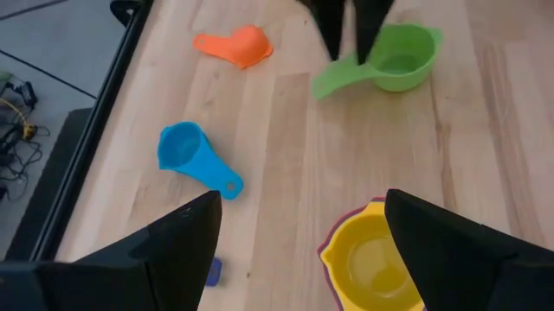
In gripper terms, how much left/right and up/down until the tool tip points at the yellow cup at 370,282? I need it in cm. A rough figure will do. 7 centimetres right / 13 centimetres down
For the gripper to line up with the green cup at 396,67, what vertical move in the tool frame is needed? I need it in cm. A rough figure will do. 4 centimetres up
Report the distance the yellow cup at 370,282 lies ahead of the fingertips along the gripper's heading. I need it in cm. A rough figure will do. 9 centimetres
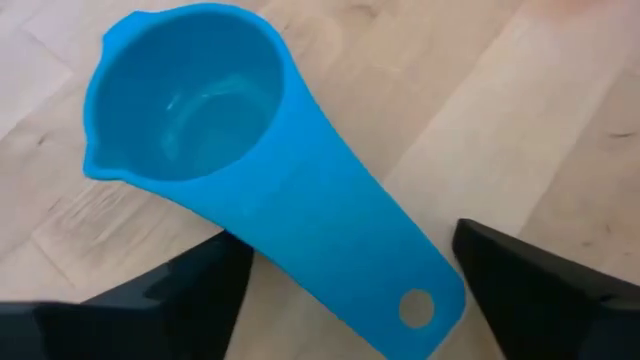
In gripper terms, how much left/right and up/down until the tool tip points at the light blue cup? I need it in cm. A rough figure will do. 5 centimetres left / 4 centimetres up
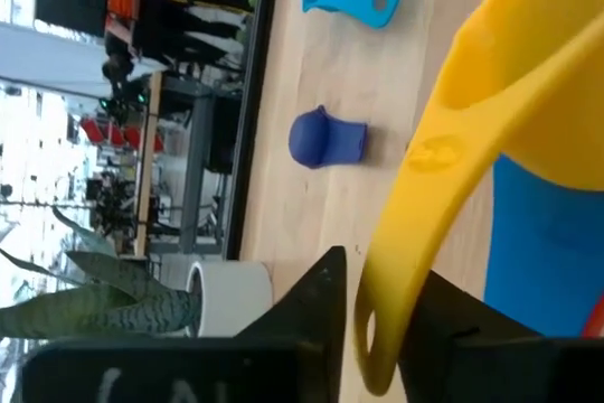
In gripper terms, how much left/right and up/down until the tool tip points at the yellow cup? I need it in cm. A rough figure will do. 3 centimetres right / 6 centimetres up
